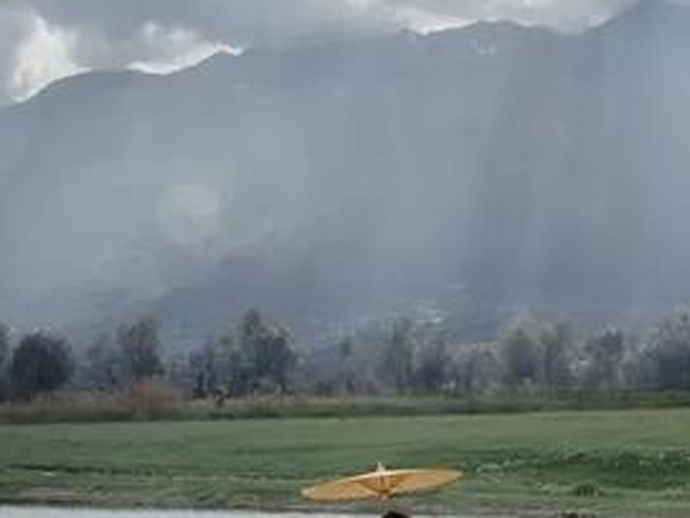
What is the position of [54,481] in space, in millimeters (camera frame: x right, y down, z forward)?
(-13931, 10664, 73800)

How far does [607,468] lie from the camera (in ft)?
223

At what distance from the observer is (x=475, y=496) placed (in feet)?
200

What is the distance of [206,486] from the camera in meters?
69.0

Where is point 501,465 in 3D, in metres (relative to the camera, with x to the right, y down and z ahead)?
(7.08, 9.44, 71.40)

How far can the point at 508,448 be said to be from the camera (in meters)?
76.1

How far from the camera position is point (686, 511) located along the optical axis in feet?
178

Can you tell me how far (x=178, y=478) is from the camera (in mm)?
73304

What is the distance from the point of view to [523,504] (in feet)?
191

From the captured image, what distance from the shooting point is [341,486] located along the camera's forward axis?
52.3ft

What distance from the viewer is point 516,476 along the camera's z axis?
68481 millimetres
